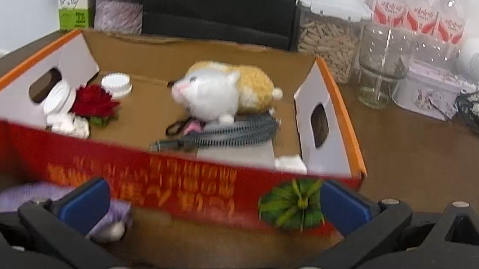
### Does the plush toy at (209, 93) surpass 1 inch in width? True or false?
True.

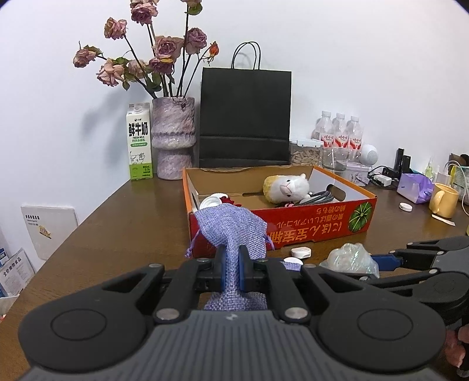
### Does the white plush toy surpass 4 inches in width? True or false?
False.

